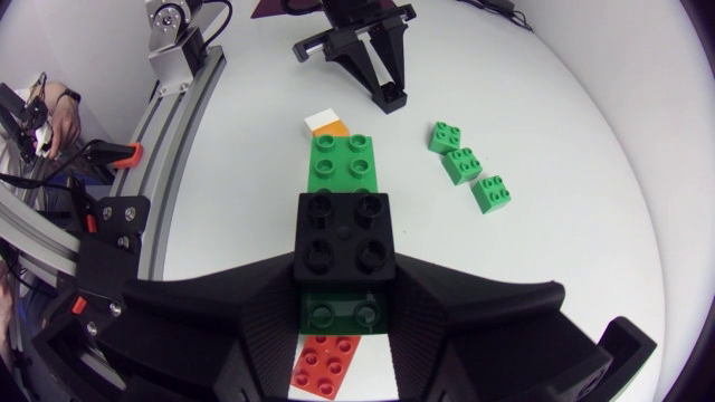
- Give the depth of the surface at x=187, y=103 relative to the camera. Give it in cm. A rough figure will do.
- 25 cm
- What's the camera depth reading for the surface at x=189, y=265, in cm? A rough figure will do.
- 20 cm
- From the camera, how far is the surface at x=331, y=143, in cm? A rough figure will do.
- 13 cm
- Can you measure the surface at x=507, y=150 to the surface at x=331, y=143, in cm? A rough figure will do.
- 27 cm
